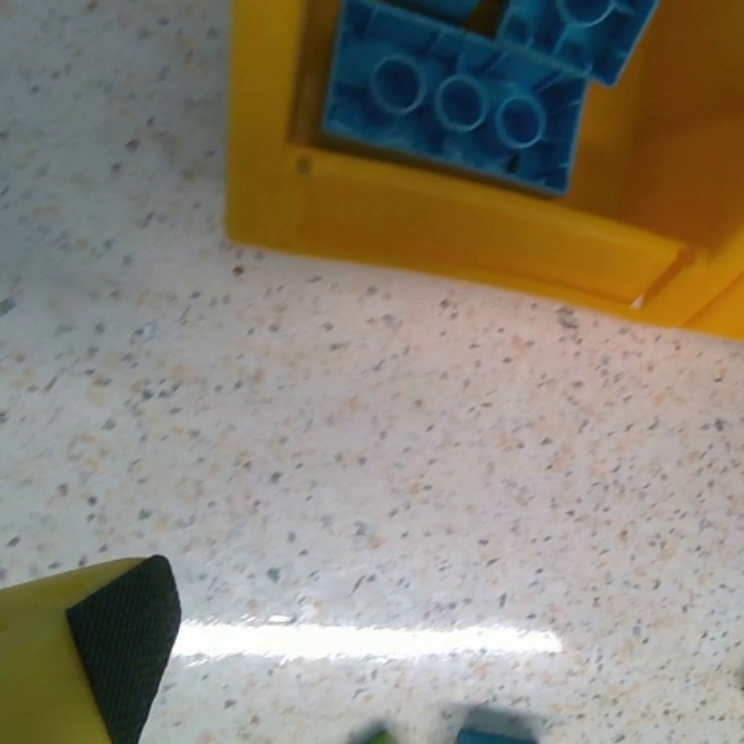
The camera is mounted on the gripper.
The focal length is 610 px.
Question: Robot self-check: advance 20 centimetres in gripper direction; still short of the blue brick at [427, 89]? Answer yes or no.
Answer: No.

